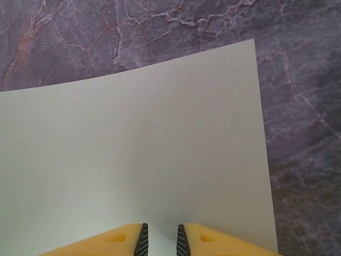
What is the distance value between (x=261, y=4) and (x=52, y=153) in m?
0.107

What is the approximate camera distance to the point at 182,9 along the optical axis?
8.6cm

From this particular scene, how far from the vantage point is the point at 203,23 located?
0.083m

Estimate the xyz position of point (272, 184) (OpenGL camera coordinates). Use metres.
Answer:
(0.028, -0.015, -0.077)

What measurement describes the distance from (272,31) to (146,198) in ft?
0.228

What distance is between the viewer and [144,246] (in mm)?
87

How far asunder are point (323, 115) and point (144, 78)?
56 mm

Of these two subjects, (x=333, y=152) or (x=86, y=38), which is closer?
(x=333, y=152)

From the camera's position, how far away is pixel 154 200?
0.103 m

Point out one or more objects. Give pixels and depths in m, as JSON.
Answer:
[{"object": "sheet", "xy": [109, 161], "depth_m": 0.112}]

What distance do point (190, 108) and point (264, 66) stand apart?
2.5 centimetres

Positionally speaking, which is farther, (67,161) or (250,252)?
(67,161)

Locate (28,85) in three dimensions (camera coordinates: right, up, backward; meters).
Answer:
(-0.069, 0.021, -0.135)

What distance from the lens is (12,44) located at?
139 millimetres

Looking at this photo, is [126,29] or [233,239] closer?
[233,239]

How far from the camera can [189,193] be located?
0.094 m

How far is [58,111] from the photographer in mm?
125

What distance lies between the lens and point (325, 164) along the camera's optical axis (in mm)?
70
